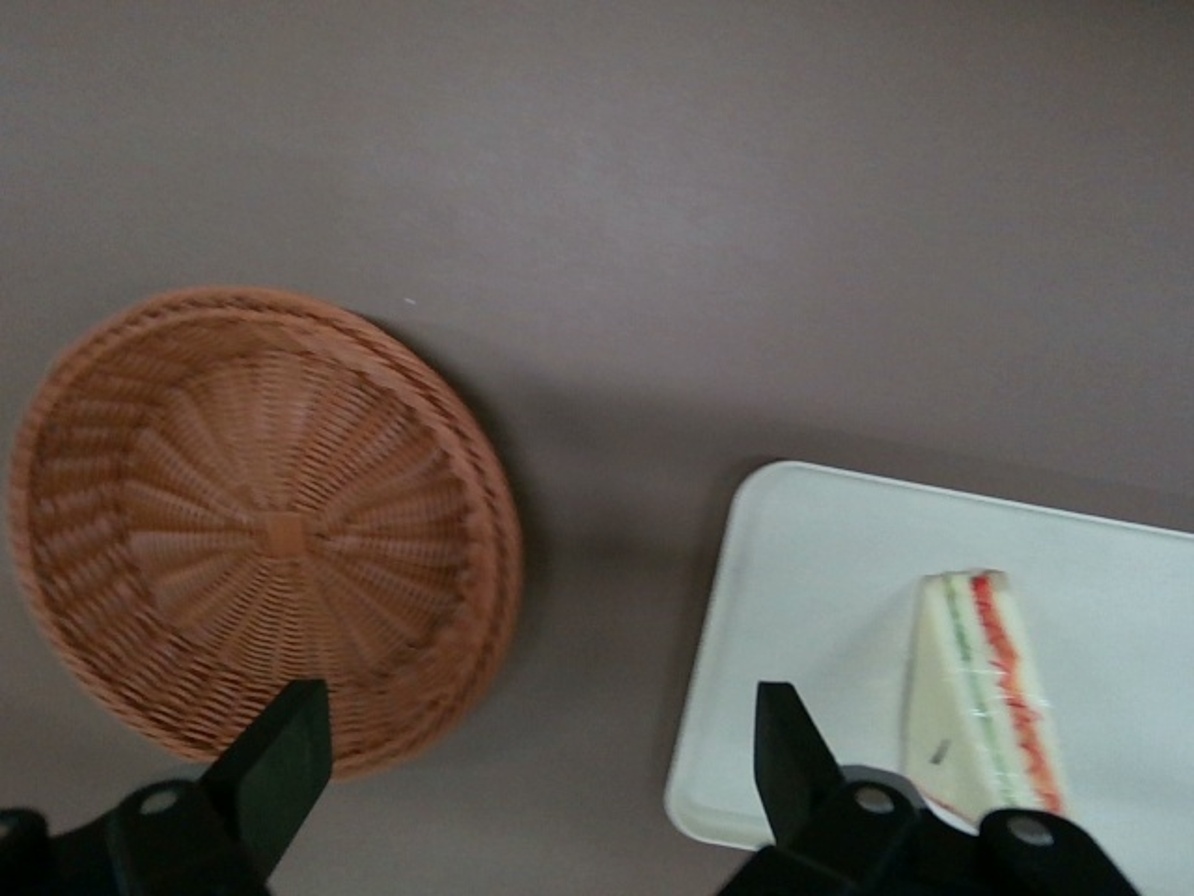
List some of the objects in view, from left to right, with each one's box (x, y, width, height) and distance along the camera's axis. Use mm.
- brown wicker basket: [9, 287, 512, 490], 440 mm
- white tray: [666, 463, 528, 433], 444 mm

